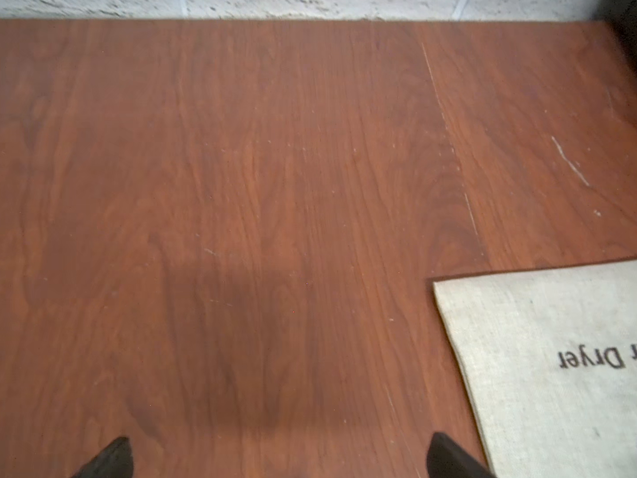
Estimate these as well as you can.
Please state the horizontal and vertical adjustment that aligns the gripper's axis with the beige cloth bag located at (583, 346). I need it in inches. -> right by 7.9 and down by 1.7
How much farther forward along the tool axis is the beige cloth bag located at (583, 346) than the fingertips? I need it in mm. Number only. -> 94
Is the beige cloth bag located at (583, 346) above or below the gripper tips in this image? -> above
